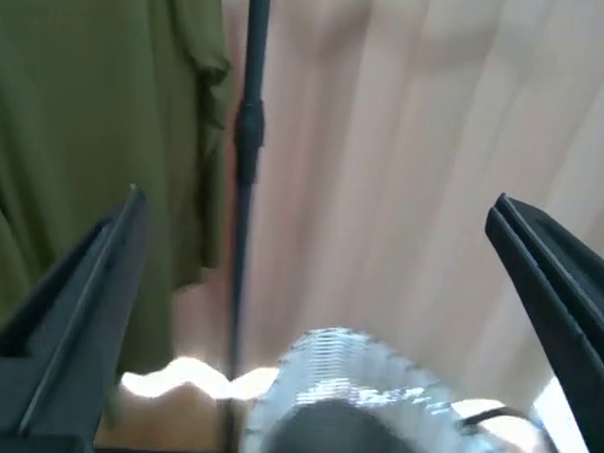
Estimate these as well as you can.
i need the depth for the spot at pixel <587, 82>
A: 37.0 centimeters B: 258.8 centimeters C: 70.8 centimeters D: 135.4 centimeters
C
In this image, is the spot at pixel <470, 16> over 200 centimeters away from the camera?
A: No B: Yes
A
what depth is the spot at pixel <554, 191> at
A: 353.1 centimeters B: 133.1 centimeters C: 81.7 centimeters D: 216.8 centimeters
C
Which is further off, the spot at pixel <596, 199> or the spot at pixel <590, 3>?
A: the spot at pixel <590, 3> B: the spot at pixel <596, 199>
B
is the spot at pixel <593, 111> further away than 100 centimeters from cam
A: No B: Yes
A
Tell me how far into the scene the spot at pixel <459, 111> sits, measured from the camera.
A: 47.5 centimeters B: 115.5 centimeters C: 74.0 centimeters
C
